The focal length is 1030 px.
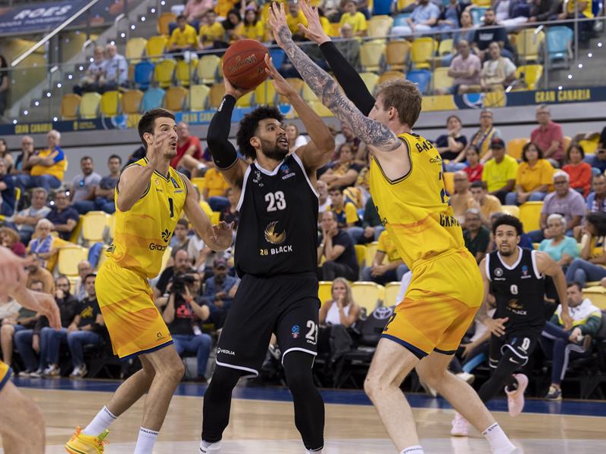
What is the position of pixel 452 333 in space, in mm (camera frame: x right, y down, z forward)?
(802, 571, 5526)

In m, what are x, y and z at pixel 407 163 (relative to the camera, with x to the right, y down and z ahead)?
(0.54, -0.33, 5.32)

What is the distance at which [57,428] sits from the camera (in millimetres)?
8251

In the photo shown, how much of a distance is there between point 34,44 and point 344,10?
23.5 feet

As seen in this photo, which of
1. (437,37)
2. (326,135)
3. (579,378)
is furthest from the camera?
(437,37)

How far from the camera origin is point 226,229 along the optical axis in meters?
6.53

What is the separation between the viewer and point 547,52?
49.6 ft

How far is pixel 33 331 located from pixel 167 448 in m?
7.98

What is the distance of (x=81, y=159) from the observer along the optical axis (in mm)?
19344

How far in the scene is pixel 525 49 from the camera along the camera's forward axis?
49.6 feet

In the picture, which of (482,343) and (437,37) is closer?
(482,343)

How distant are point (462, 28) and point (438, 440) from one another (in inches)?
383

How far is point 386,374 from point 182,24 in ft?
53.6

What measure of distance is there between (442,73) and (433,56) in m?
0.31

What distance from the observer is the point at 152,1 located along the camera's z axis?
22.1 m

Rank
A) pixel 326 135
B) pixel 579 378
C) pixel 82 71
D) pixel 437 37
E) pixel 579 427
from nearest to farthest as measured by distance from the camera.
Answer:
pixel 326 135
pixel 579 427
pixel 579 378
pixel 437 37
pixel 82 71

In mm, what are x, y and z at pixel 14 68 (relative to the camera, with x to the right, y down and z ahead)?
(-5537, -3048, 19761)

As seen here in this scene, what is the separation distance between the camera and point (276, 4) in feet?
19.2

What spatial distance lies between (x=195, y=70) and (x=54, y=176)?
3.17 metres

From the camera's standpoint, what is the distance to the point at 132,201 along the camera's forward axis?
6199 millimetres

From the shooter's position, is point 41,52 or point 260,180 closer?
point 260,180

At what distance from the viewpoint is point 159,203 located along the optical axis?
21.3 feet

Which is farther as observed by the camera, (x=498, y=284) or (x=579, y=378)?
(x=579, y=378)
